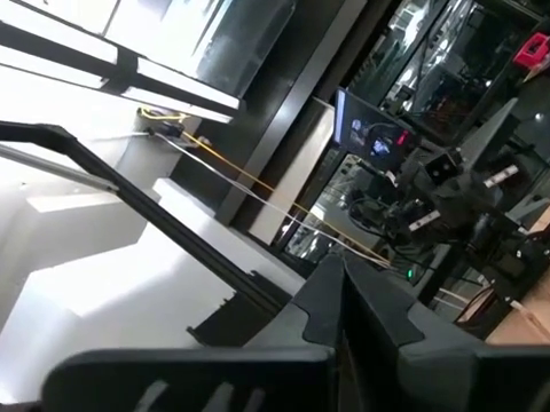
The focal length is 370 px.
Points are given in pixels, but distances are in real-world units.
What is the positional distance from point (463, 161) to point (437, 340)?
57.5cm

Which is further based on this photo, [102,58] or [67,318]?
[67,318]

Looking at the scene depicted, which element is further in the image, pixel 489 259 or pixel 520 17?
pixel 520 17

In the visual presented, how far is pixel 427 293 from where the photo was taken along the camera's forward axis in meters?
1.108

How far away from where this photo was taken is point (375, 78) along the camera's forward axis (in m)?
3.723

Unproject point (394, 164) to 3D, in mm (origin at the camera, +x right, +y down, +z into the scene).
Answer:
(491, -171, 1489)

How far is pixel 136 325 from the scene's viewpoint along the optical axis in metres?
3.204

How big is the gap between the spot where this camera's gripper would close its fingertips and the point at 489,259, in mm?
677

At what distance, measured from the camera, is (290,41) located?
368.8 cm

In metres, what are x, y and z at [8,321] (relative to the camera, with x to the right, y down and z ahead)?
(-2.111, 0.919, 3.168)

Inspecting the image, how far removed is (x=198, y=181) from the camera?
4.049 m

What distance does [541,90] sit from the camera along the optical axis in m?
3.165

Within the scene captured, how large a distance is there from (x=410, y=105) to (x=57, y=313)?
3.587 metres

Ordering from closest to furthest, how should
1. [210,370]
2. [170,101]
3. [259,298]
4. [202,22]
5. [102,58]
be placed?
[210,370] → [259,298] → [102,58] → [170,101] → [202,22]

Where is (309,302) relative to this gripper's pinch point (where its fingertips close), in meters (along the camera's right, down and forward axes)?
(-0.014, 0.001, -0.034)

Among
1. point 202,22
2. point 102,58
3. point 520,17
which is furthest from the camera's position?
point 520,17

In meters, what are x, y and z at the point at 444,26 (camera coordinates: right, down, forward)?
(1.666, -1.769, 3.525)

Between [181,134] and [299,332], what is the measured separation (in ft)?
13.515

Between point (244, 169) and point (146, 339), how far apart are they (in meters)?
1.787

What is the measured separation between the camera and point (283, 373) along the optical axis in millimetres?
36

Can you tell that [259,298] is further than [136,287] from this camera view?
No

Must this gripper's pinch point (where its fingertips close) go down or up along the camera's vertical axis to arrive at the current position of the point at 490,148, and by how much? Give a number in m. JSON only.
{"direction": "up", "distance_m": 0.211}

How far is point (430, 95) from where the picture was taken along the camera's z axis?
140.46 inches

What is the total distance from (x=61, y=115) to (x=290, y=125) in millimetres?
1917

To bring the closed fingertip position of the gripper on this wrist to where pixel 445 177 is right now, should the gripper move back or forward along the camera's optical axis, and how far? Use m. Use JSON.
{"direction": "forward", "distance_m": 0.433}

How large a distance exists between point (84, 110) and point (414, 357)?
3.236m

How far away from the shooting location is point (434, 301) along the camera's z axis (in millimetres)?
1185
